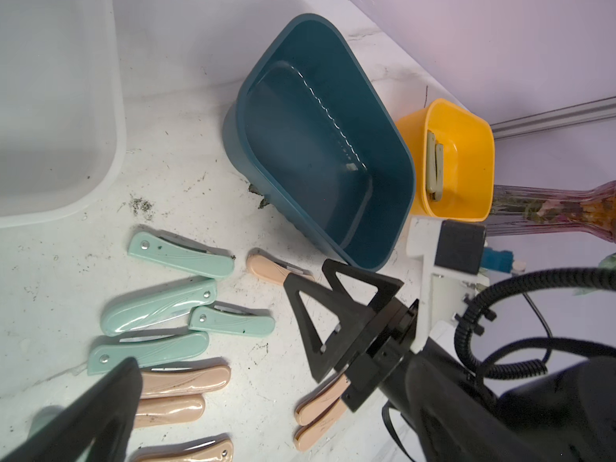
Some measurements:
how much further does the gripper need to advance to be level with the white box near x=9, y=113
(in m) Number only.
0.134
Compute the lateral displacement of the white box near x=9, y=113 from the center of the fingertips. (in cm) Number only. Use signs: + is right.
-18.6
